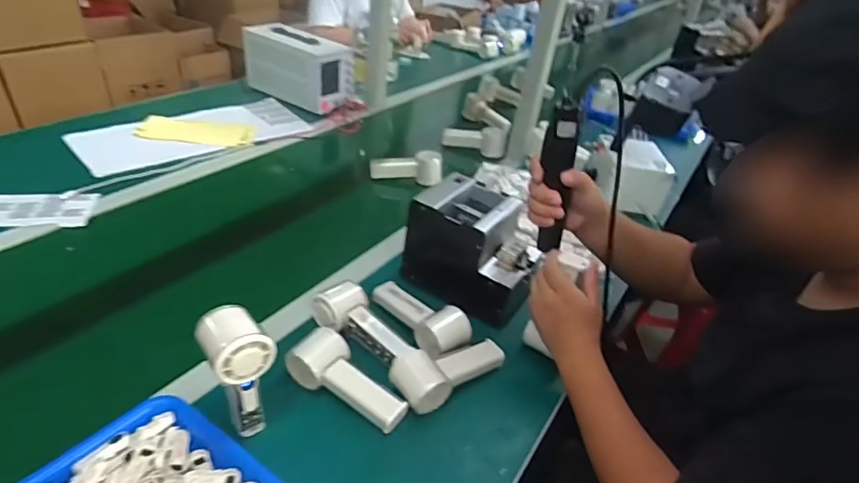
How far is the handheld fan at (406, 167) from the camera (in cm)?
106.2
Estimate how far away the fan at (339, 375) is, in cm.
59.8
